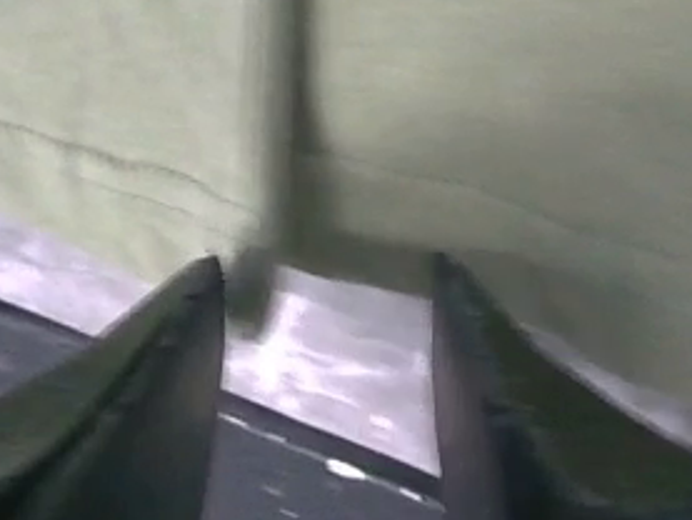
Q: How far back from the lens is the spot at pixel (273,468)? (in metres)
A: Approximately 0.201 metres
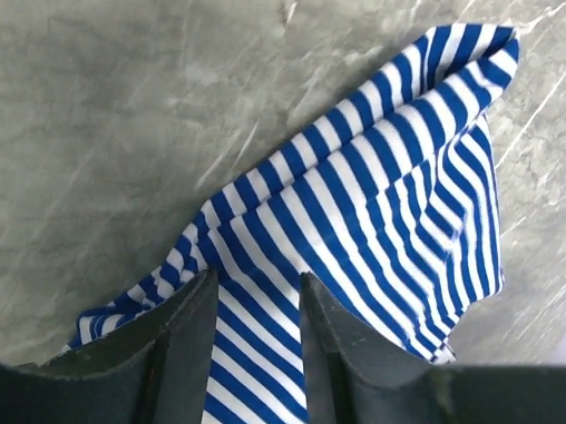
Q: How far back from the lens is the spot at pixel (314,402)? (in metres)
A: Approximately 0.094 metres
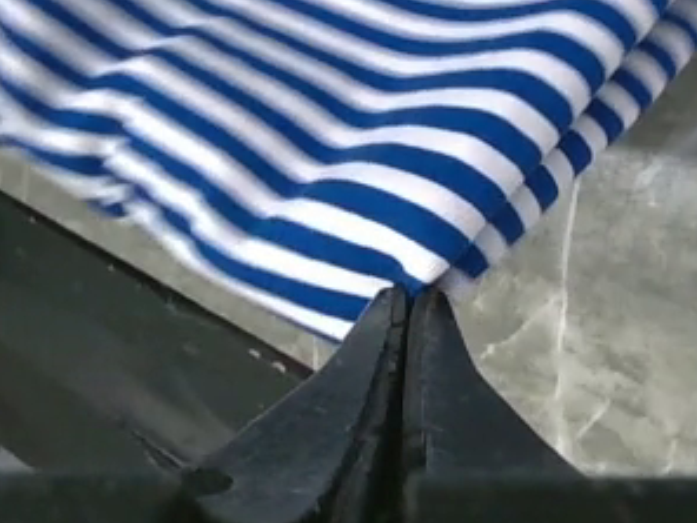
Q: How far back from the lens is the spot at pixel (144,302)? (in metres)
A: Approximately 0.361 metres
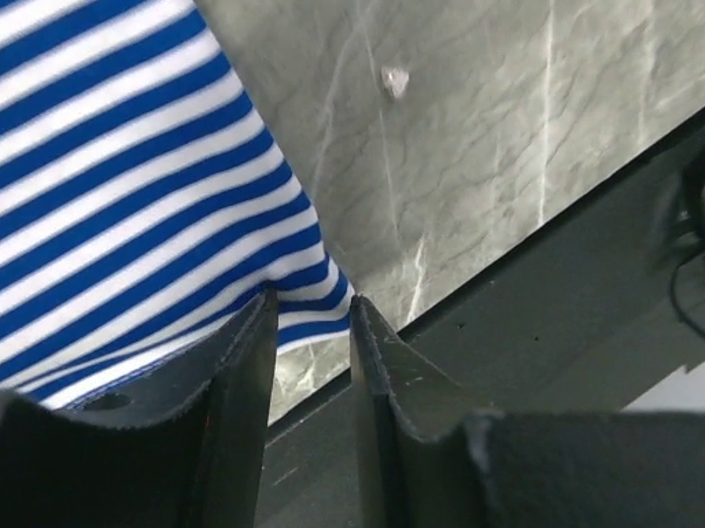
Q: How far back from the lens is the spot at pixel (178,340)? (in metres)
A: Approximately 0.149 metres
